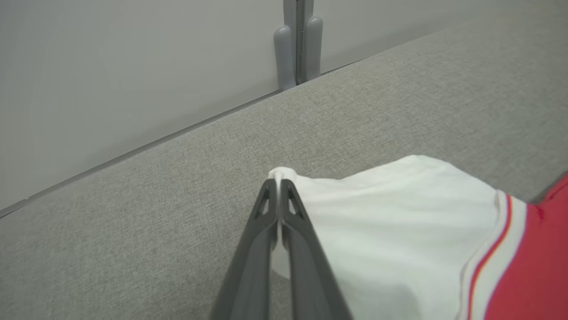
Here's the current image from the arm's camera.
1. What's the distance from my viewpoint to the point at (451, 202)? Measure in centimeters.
From the lens, the point at (451, 202) is about 14.4 cm away.
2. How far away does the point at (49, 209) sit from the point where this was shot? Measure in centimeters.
Relative to the camera, the point at (49, 209) sits at a depth of 16.6 cm.
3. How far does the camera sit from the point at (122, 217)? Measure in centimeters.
The camera is separated from the point at (122, 217) by 15.7 cm.
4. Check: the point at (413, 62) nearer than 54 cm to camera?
Yep
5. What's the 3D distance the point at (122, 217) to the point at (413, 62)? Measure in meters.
In the real scene, the point at (122, 217) and the point at (413, 62) are separated by 0.298 m, point to point.
